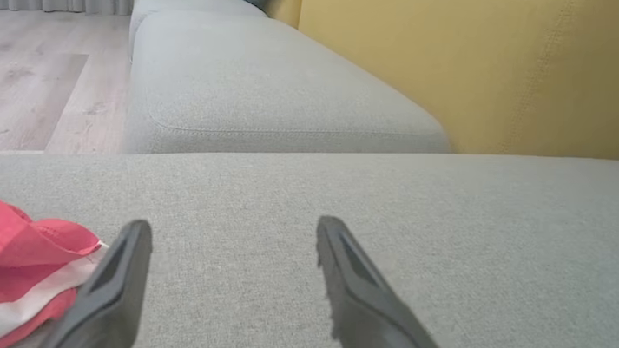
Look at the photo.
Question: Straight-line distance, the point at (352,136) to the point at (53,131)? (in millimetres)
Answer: ~1061 millimetres

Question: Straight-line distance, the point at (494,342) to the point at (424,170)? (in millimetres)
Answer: ~252 millimetres

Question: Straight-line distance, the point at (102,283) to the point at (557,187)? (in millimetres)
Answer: ~543 millimetres

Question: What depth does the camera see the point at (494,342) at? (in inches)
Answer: ~11.2 inches

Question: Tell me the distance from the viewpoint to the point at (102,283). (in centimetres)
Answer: ~7.9 centimetres

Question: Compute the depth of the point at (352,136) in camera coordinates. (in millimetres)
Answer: ~725 millimetres

